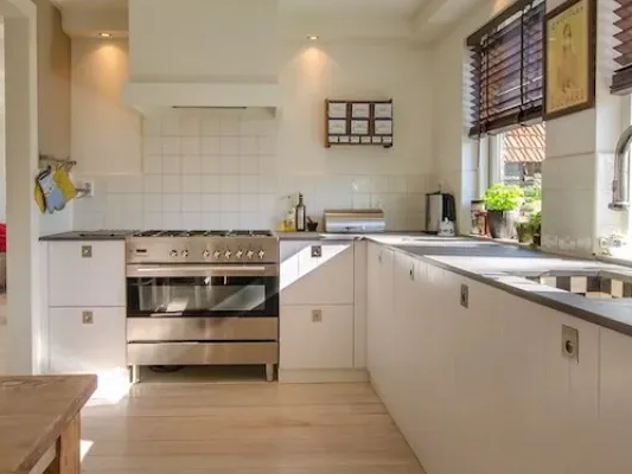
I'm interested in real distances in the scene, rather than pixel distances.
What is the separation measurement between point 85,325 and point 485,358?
2477mm

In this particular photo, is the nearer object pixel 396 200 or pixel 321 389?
pixel 321 389

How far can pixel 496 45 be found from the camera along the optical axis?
3.56 meters

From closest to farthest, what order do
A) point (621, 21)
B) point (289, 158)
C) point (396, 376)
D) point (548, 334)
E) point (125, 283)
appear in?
1. point (548, 334)
2. point (621, 21)
3. point (396, 376)
4. point (125, 283)
5. point (289, 158)

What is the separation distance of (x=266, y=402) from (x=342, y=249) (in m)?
0.96

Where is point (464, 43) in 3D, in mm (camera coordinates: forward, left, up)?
(3851, -837, 1106)

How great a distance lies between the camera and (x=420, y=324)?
2.56 metres

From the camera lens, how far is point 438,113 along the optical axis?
170 inches

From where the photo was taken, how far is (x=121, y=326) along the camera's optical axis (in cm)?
362

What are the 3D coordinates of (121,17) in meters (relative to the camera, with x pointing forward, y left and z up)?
(3.91, 1.18, 1.33)

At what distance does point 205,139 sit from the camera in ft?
13.7

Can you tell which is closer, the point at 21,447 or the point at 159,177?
the point at 21,447

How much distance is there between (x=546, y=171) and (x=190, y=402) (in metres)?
2.03

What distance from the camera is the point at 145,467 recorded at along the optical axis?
252 centimetres

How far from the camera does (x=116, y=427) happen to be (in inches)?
117

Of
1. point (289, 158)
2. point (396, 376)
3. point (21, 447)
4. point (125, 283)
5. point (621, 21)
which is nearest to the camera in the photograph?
point (21, 447)

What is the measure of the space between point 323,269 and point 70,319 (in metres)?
1.45

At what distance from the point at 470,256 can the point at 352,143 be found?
1933 millimetres

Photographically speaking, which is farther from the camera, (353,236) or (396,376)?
(353,236)

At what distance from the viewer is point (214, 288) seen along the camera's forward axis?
3686 millimetres

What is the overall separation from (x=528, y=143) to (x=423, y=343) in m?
1.43

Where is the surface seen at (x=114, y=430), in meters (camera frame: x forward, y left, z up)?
(2.92, 0.92, -0.88)

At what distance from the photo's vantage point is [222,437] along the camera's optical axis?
2.85 m
